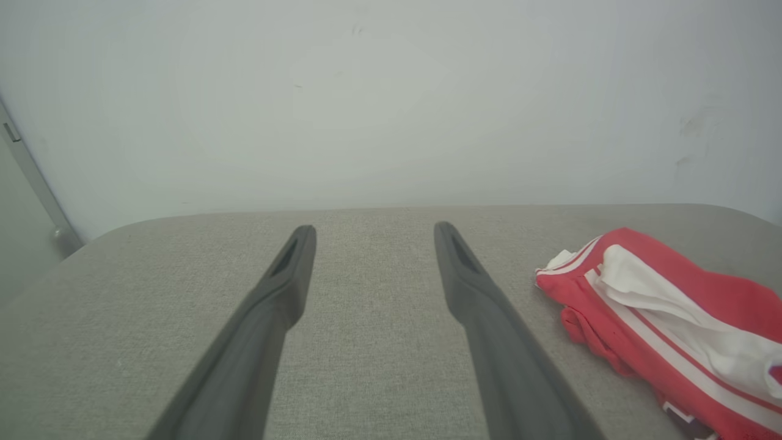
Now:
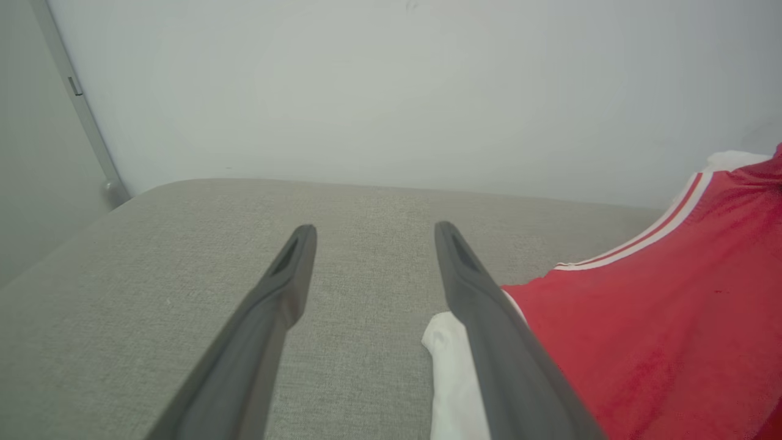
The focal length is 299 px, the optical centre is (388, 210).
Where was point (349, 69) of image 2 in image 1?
[301, 94]
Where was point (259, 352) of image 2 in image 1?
on the gripper
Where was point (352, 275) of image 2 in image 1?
[315, 310]
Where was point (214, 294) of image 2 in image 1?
[170, 349]
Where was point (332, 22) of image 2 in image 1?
[279, 48]
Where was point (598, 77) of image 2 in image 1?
[542, 83]
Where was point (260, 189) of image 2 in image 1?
[218, 224]
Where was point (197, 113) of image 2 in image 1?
[147, 150]
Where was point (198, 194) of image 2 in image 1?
[151, 237]
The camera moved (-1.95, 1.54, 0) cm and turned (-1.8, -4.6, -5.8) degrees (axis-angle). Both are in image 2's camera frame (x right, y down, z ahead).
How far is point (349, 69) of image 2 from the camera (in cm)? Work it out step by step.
Match in image 1: (301, 94)
Lens distortion: small
Without the rotation = (301, 94) rotated by (1.8, 4.6, 5.8) degrees = (338, 78)
Disparity in x = 338 − 349 = -11 px
Pixels from centre = 338 − 388 = -50 px
Depth = (focal length × move right − pixels from centre × move ahead) ÷ disparity = (299 × (-1.95) − (-50) × 0) ÷ (-11) = (-583.05 − 0) ÷ (-11) = -583.05 ÷ (-11) = 53.0 cm
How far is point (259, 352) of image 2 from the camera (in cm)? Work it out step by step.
Match in image 1: it moves with the camera, so can't triangulate
Estimated depth ≈ 6.3 cm
